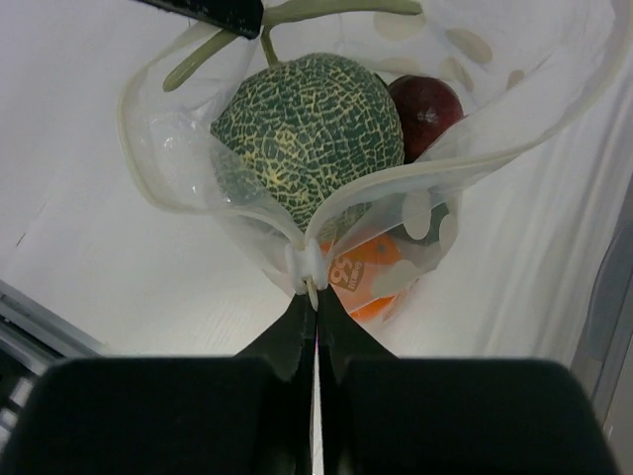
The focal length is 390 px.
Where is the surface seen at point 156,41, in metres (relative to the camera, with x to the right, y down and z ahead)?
(-0.172, -0.211, 0.404)

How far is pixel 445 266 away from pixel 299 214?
173 millimetres

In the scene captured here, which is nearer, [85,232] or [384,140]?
[384,140]

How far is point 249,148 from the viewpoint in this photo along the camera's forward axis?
0.200m

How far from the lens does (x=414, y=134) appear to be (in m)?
0.258

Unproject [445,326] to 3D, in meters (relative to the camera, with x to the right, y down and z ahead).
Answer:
(0.103, 0.069, 0.317)

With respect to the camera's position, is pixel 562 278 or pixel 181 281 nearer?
pixel 562 278

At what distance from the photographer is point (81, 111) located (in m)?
0.399

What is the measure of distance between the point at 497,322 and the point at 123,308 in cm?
32.7

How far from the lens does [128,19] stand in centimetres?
41.3

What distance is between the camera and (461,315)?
31.7 cm

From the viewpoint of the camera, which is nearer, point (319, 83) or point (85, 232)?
point (319, 83)

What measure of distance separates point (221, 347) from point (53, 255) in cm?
19.3

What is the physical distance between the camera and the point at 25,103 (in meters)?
0.410

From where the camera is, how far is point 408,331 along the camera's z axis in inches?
12.58

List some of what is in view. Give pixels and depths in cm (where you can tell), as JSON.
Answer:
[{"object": "small white slider", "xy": [312, 264], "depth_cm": 12.4}, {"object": "zipper", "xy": [445, 167]}, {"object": "netted melon", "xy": [306, 125], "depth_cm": 19.6}, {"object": "dark red ball", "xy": [425, 103], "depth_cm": 25.8}]

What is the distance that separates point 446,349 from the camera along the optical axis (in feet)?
1.028

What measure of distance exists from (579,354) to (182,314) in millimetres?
330
